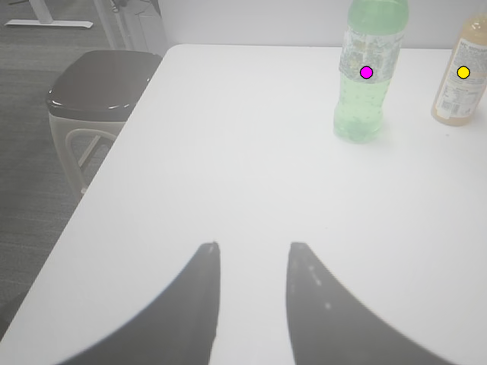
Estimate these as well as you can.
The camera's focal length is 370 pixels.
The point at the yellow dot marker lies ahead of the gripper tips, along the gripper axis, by 35.0 centimeters.
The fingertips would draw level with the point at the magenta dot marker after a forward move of 31.4 centimeters.
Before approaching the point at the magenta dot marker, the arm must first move 12.5 centimeters right and 3.1 centimeters up.
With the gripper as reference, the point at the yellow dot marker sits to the right.
